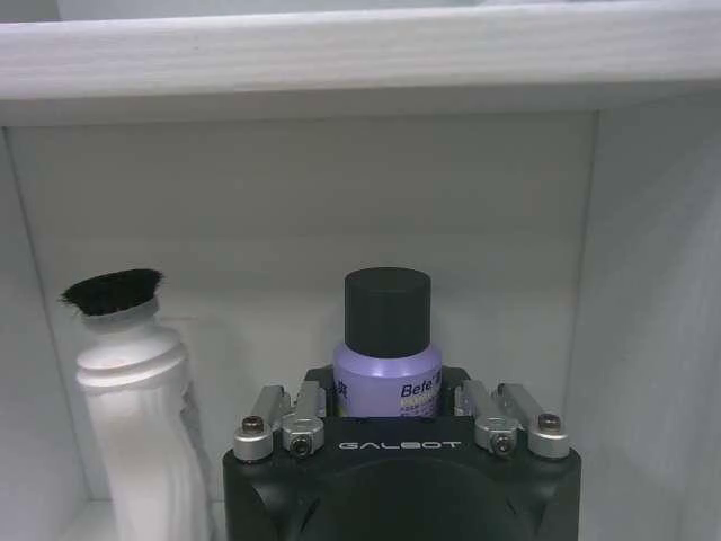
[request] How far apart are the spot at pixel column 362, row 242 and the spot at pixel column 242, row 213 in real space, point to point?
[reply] 5.6cm
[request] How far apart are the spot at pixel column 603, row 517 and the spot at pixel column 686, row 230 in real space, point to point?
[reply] 12.5cm
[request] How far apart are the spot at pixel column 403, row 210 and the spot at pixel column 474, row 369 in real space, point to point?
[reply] 8.8cm
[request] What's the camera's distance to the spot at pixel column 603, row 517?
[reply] 18.4cm
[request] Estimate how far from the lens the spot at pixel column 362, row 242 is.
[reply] 20.4cm
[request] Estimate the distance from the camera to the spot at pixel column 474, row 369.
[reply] 22.2cm
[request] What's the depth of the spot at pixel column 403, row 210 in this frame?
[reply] 20.0cm
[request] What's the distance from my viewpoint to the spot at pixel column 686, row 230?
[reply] 13.6cm
